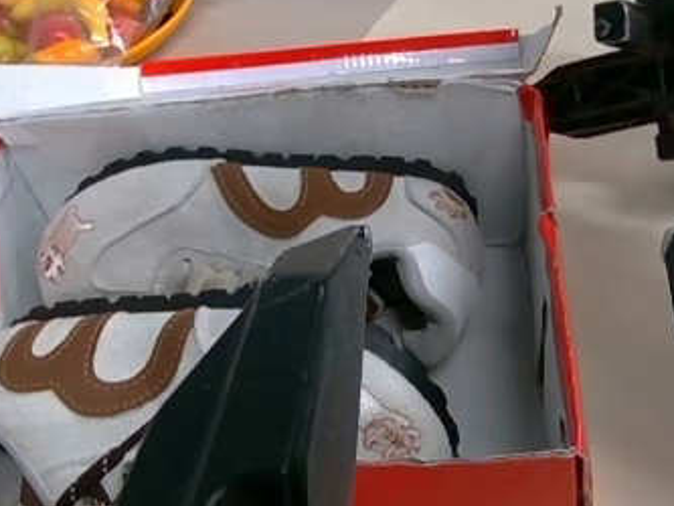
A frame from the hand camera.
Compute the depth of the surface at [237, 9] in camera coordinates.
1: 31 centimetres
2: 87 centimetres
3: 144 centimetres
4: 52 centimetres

4: 52 centimetres

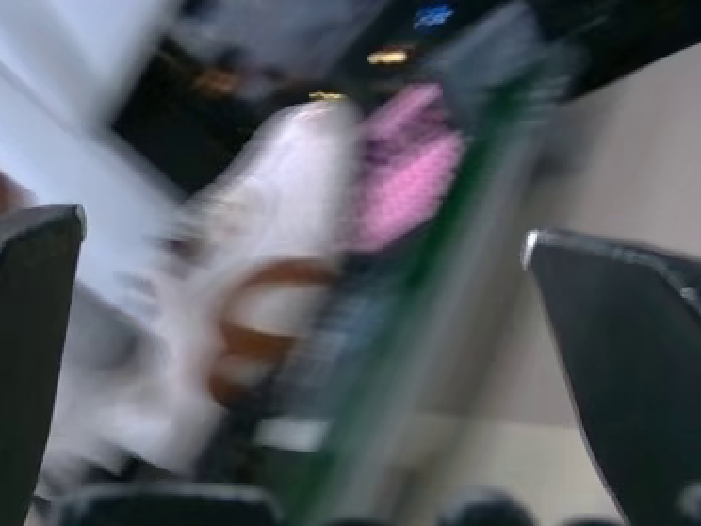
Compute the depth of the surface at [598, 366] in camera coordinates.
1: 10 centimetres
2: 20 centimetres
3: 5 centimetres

1: 10 centimetres

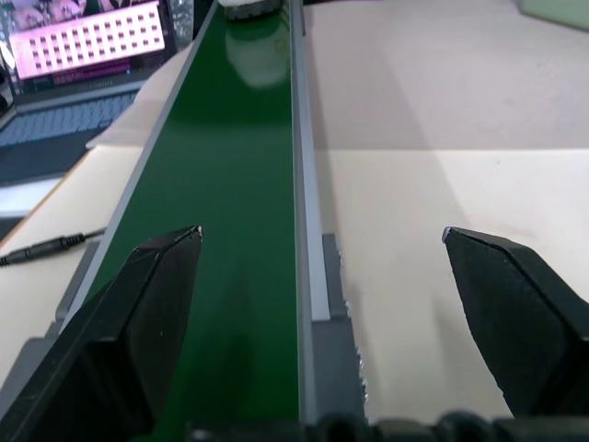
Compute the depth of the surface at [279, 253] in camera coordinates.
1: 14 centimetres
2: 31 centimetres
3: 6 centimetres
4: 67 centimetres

1: 14 centimetres

